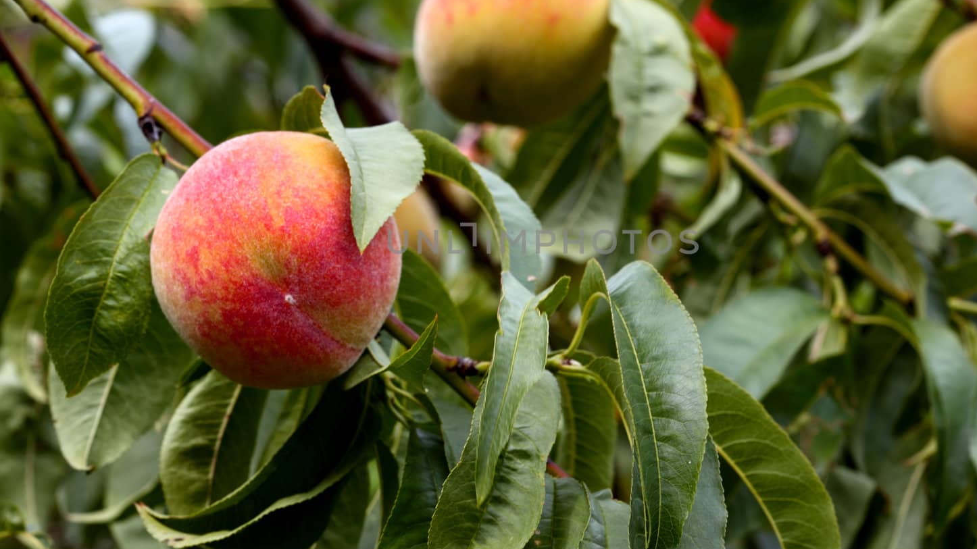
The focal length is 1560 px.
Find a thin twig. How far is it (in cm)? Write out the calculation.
Pixel: (798, 208)
Edge pixels: (690, 115), (908, 305)
Size in pixels = √((908 − 690)² + (305 − 115)²) = 289 px
Actual size ≈ 10.8 cm
Depth = focal length × actual size ÷ size in pixels = 1560 × 10.8 ÷ 289 = 58.3 cm
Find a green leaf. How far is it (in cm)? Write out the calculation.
Pixel: (106, 275)
Edge pixels: (67, 394), (147, 154)
Size in pixels = √((147 − 67)² + (394 − 154)²) = 253 px
Actual size ≈ 6.6 cm
Depth = focal length × actual size ÷ size in pixels = 1560 × 6.6 ÷ 253 = 40.7 cm
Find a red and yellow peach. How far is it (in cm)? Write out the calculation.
Pixel: (271, 261)
Edge pixels: (221, 144), (321, 382)
Size in pixels = √((321 − 221)² + (382 − 144)²) = 258 px
Actual size ≈ 6.6 cm
Depth = focal length × actual size ÷ size in pixels = 1560 × 6.6 ÷ 258 = 39.9 cm
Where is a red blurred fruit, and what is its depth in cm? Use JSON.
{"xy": [711, 19], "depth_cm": 72.5}
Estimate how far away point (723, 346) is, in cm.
51.7
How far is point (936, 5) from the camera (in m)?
0.687
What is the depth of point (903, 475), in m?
0.553
